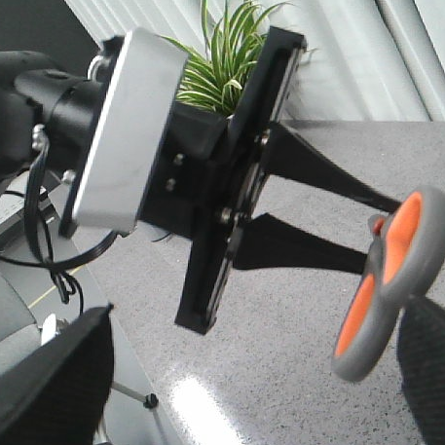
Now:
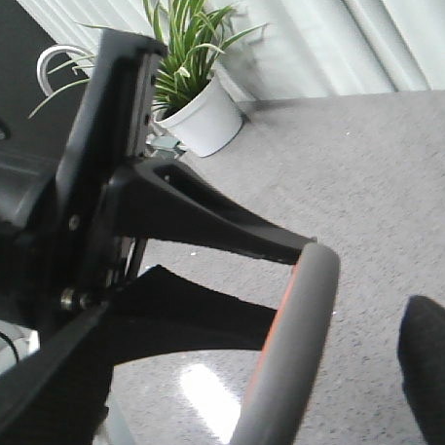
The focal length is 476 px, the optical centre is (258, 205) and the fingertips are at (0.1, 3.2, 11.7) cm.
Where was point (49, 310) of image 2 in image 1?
[207, 224]
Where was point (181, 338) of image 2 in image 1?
[297, 256]
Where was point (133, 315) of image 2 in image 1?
[265, 235]
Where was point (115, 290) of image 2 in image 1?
[246, 222]
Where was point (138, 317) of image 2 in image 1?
[268, 237]
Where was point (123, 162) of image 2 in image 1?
[267, 124]
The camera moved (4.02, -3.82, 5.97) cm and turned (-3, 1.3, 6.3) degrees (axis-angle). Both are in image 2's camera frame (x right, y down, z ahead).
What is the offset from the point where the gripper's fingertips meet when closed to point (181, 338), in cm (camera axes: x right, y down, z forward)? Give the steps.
In image 1: (297, 256)
Lens distortion: small
With the camera's turn undone = (297, 256) rotated by (3, -1.3, -6.3) degrees = (290, 227)
Shift in y = 227 − 338 = -111 px
Pixels from centre = 227 − 205 = 22 px
Depth = (focal length × move down − pixels from centre × move ahead) ÷ shift = (476 × (-3.82) − 22 × 5.97) ÷ (-111) = (-1818.32 − 131.34) ÷ (-111) = -1949.66 ÷ (-111) = 17.6 cm
Right of the camera = (x − centre x) × depth ÷ focal length = (181 − 258) × 17.6 ÷ 476 = -2.8 cm
Down from the camera = (y − centre y) × depth ÷ focal length = (338 − 205) × 17.6 ÷ 476 = 4.9 cm
Offset = (right, down, depth) − fingertips = (-2.8, 4.9, 17.6) − (0.1, 3.2, 11.7) = (-2.9, 1.7, 5.9) cm
Would the fingertips close on that exact spot? no
